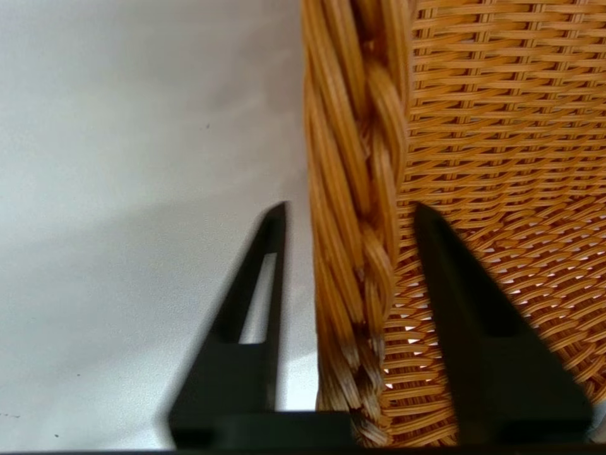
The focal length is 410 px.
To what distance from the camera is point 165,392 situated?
186mm

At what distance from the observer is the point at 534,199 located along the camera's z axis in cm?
17.2

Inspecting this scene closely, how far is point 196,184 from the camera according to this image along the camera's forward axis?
0.476 ft

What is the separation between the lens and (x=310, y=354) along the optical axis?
0.690 ft

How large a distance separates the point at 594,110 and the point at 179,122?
170mm

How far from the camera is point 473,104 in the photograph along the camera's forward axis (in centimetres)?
13.7

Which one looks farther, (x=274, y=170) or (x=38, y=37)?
(x=274, y=170)

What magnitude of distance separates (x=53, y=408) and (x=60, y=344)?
0.03 metres

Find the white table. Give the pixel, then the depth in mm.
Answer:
(74,190), 132 mm

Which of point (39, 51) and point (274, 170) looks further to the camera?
point (274, 170)

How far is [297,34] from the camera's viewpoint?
0.13 meters

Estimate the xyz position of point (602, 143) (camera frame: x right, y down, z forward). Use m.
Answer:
(0.136, -0.038, 0.177)

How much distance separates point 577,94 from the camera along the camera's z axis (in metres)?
0.16

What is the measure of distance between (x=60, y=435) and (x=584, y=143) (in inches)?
10.19

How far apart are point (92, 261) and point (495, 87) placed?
0.498 ft

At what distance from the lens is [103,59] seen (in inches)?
4.63

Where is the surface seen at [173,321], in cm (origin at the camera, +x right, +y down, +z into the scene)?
(-5.3, 3.9, 17.0)

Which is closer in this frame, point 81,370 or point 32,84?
point 32,84
